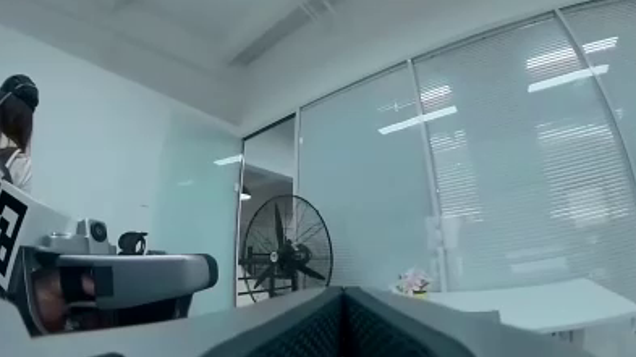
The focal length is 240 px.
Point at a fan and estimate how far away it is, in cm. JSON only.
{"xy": [288, 249], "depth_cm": 145.0}
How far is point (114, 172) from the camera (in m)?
1.601
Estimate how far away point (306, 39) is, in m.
2.431
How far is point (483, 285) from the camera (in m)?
1.106
